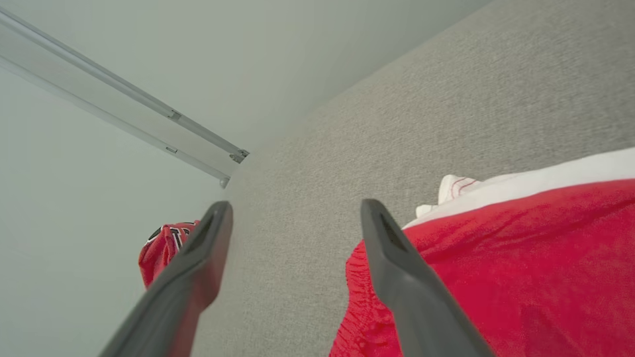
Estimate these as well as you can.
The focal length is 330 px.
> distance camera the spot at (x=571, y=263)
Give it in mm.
149 mm.
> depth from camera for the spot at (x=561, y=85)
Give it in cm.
19.6 cm.
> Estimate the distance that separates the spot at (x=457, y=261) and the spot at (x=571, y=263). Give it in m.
0.050 m.
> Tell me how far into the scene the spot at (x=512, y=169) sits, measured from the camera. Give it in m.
0.193 m.
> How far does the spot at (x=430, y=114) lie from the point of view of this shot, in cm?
26.7 cm.
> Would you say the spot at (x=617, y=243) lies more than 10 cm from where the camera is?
Yep.
